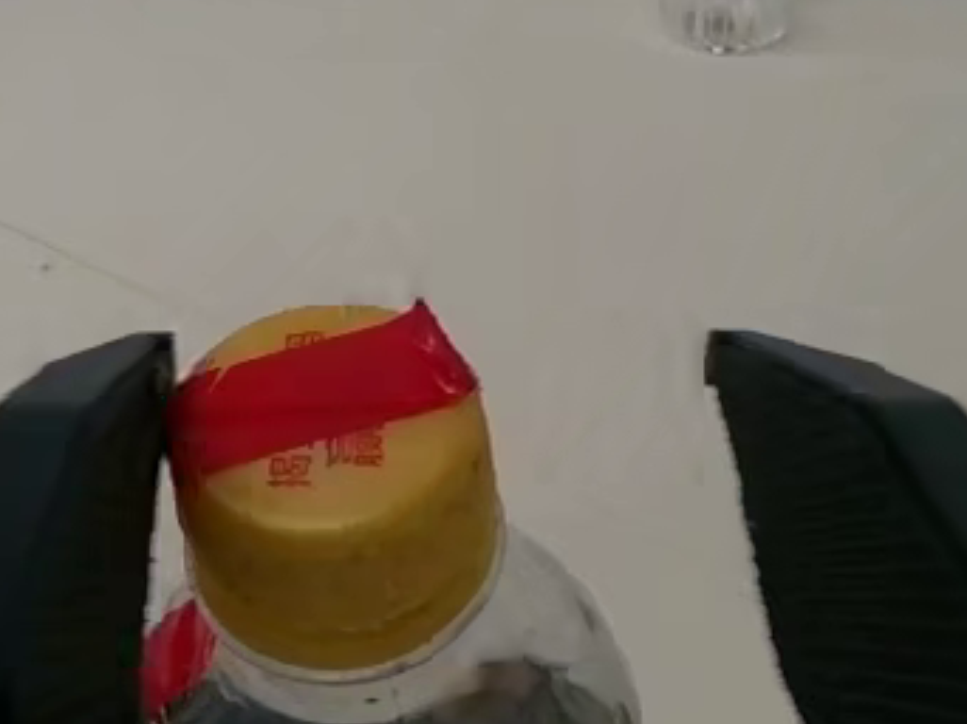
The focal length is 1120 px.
the yellow cap seen at 346,550, width 1.1 in.
Guess how far the yellow cap seen at 346,550 is from the lens. 3.5 in.
